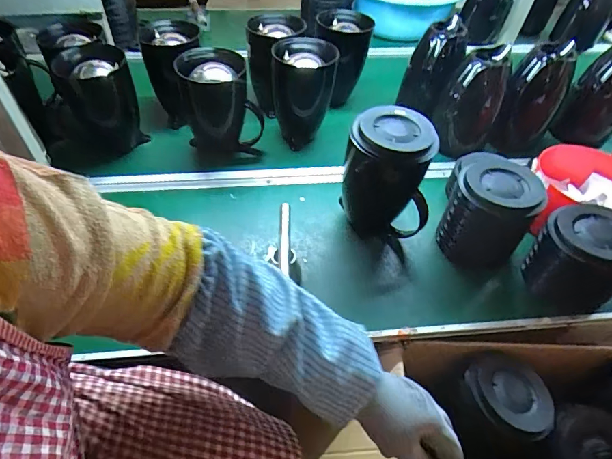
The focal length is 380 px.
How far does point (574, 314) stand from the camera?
24.43 inches

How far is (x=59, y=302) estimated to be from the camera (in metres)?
0.227

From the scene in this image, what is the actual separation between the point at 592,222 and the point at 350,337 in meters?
0.447

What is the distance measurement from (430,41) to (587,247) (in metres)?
0.530

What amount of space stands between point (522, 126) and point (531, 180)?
1.128ft

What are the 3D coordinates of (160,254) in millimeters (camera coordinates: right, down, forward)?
(-113, 19, 288)

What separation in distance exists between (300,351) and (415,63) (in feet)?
2.495

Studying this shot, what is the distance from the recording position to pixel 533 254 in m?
0.663

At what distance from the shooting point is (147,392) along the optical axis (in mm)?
407

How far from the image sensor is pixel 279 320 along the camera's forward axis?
1.139 feet

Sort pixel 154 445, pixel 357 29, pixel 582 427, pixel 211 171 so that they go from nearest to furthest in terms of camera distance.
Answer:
pixel 154 445 → pixel 582 427 → pixel 211 171 → pixel 357 29

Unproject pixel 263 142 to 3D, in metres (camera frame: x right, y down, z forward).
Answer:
(-0.096, -0.190, 0.828)

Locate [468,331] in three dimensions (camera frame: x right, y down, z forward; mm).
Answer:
(242, 154, 594)

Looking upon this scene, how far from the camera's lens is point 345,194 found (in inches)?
27.93

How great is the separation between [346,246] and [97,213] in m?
0.493

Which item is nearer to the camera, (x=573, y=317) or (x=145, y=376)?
(x=145, y=376)

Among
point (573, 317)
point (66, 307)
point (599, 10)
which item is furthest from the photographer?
point (599, 10)

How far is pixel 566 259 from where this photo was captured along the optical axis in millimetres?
584

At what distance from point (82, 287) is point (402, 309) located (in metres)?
0.474

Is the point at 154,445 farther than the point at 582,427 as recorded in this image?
No

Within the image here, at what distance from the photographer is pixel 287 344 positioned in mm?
345

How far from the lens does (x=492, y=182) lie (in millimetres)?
613

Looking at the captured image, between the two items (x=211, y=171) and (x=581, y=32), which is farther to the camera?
(x=581, y=32)
